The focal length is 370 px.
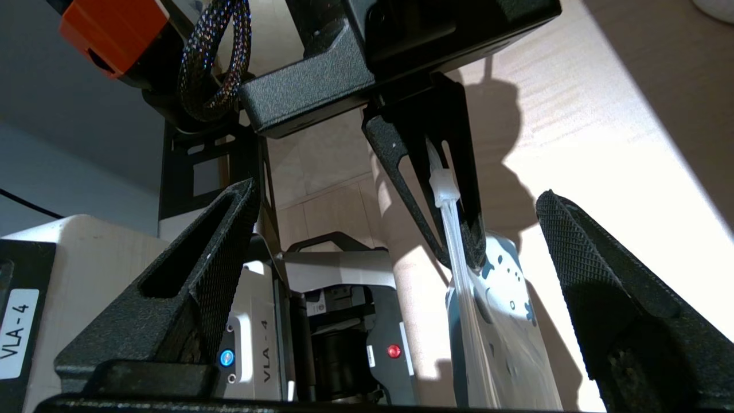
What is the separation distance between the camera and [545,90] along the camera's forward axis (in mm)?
299

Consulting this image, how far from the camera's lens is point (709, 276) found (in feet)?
0.692

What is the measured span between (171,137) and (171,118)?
6.5 cm

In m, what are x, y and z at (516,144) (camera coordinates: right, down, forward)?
(0.114, -0.048, 0.287)

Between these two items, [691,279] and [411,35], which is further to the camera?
[691,279]

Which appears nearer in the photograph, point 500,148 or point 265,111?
point 265,111

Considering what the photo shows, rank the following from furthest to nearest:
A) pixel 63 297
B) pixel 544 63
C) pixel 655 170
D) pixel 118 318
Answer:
pixel 544 63, pixel 655 170, pixel 63 297, pixel 118 318

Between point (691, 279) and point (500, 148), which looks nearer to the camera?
point (691, 279)

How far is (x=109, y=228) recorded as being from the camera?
0.236 m

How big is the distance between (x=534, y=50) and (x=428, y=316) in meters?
0.243

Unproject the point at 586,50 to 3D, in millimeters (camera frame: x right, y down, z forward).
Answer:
(177, -128, 300)

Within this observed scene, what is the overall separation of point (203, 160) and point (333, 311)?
1.659ft

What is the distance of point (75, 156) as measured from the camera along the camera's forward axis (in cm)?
84.2

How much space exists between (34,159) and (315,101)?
0.969 m

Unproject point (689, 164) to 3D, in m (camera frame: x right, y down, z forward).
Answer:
(0.209, -0.028, 0.240)

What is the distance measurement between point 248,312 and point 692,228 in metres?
0.366

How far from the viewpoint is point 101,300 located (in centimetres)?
21.7

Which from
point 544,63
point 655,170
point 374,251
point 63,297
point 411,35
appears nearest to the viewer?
point 411,35

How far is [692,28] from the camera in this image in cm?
27.8

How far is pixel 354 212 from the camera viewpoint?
1.203 m

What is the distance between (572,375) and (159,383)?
0.225m

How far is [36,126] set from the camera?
0.771 meters

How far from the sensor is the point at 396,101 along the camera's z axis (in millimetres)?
152
